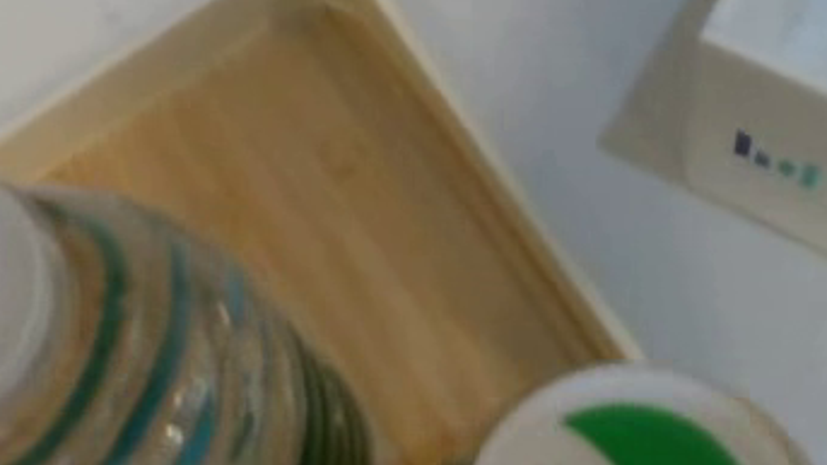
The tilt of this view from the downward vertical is 20°.
